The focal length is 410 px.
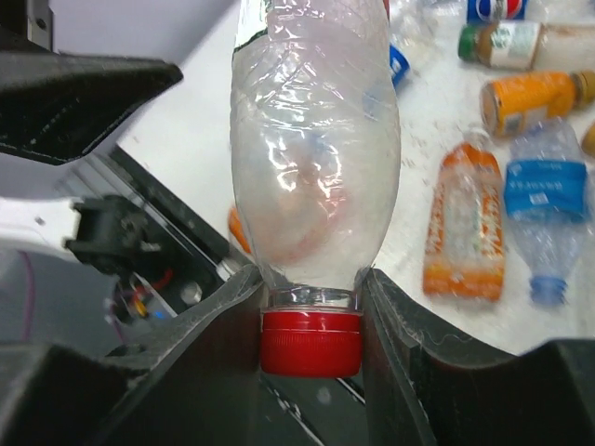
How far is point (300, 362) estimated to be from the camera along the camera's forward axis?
10.8 cm

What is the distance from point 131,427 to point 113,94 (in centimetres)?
16.2

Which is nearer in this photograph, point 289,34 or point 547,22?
point 289,34

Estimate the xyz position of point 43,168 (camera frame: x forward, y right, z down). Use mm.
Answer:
(716, -439, -94)

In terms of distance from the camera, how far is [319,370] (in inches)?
4.25

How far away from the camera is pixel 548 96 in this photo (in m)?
0.424

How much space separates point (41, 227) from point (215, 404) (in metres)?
0.472

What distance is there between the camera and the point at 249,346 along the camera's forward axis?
11.0 centimetres

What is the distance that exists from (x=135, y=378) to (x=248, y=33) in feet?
0.382

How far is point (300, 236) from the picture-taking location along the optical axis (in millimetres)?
117

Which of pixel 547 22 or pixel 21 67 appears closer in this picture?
pixel 21 67

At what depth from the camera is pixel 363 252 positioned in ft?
0.392

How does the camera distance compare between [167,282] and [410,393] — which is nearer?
[410,393]

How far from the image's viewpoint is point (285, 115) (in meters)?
0.120

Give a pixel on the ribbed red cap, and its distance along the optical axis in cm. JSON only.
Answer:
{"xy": [310, 343], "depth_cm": 10.9}

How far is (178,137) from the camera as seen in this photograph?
2.231 feet

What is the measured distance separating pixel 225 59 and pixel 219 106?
0.311ft

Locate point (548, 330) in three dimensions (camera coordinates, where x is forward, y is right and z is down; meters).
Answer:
(0.395, 0.257, 0.110)
